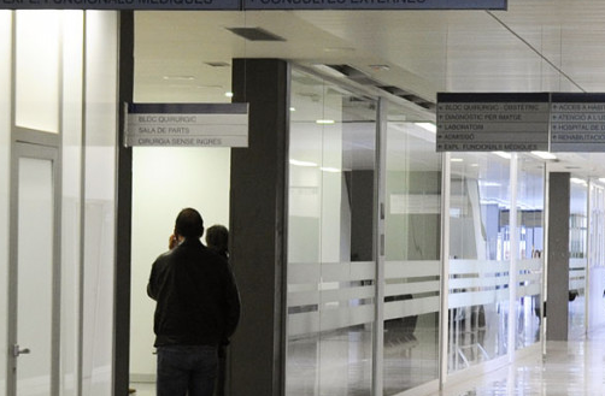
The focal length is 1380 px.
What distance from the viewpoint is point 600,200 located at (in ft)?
105

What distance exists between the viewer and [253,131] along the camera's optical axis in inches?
420

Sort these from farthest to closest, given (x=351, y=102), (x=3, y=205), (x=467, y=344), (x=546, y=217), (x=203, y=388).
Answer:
(x=546, y=217), (x=467, y=344), (x=351, y=102), (x=203, y=388), (x=3, y=205)

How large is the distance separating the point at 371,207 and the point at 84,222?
234 inches

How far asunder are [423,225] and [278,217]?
4.87 metres

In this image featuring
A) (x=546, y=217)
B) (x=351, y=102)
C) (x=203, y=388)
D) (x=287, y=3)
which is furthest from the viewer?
(x=546, y=217)

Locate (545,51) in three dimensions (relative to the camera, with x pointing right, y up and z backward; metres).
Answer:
(1.87, 1.13, -10.57)

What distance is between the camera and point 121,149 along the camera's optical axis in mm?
7769

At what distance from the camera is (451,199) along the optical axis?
650 inches

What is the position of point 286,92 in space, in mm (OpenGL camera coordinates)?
(-124, 824, -10781)

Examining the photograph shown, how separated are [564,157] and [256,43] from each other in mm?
12627

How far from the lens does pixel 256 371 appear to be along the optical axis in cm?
1056

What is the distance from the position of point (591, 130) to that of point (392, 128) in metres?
2.74

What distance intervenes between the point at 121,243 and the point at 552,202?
18.3 m

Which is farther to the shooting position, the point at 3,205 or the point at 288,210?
the point at 288,210

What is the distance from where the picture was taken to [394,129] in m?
13.9

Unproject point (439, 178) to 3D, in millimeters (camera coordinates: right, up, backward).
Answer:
(1580, 223, -15888)

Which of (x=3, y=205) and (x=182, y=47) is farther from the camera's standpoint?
(x=182, y=47)

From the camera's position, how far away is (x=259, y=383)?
1056cm

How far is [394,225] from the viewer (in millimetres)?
13922

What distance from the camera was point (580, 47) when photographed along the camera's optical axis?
1032 cm

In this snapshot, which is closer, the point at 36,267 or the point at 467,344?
the point at 36,267

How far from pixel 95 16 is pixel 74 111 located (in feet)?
1.93
